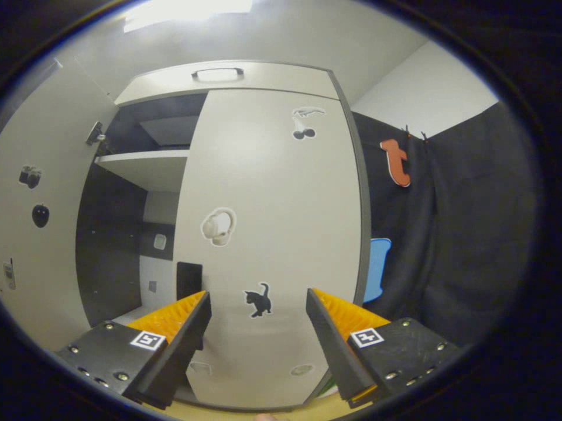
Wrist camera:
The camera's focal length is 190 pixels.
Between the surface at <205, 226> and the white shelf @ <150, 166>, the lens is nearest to the surface at <205, 226>.
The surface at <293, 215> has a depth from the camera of 23cm.
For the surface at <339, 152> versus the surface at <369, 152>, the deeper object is the surface at <369, 152>.
